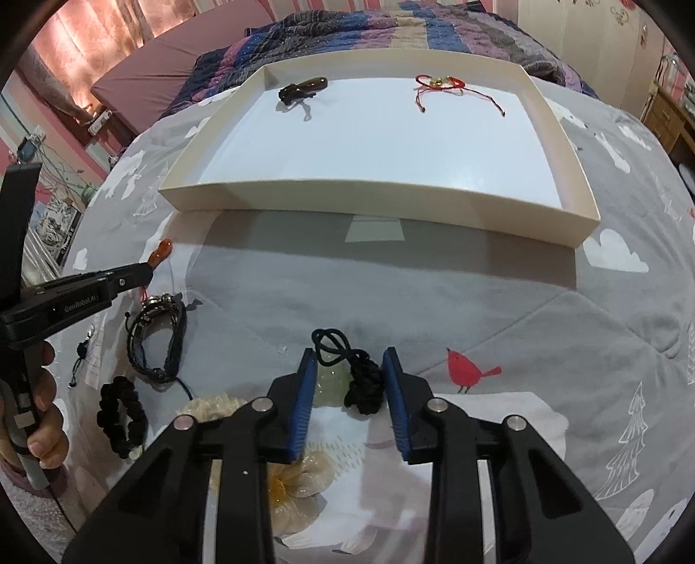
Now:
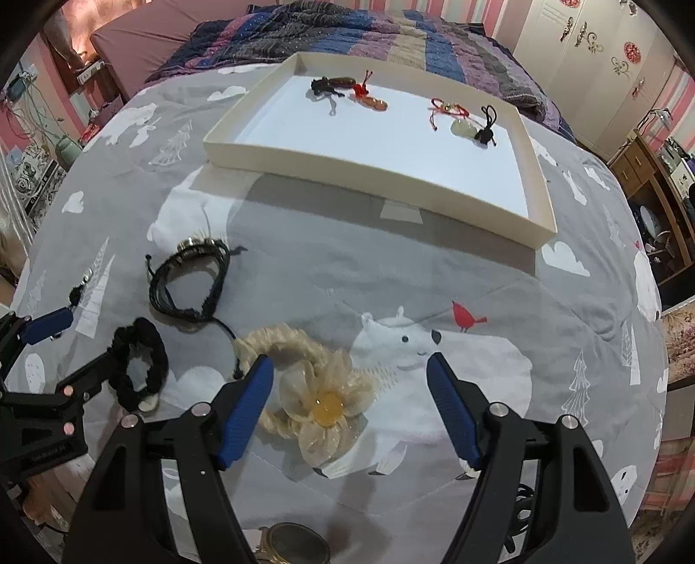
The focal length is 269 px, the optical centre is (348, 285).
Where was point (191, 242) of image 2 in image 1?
[152, 299]
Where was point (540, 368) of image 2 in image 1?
[580, 425]
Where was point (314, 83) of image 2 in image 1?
[281, 93]
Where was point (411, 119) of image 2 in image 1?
[396, 106]
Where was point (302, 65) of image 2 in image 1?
[272, 77]
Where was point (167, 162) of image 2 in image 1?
[146, 211]
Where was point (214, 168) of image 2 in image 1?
[181, 213]
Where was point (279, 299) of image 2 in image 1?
[230, 359]
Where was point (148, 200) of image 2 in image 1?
[130, 254]
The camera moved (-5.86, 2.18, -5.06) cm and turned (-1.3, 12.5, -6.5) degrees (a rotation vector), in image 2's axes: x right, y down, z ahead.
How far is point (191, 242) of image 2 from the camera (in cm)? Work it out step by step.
Same point in image 1: (152, 299)
Lens distortion: too large to triangulate
Depth by eye ≈ 17.6 cm
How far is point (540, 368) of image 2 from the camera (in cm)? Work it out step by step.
Same point in image 1: (580, 425)
Lens distortion: too large to triangulate
Depth by eye ≈ 17.0 cm
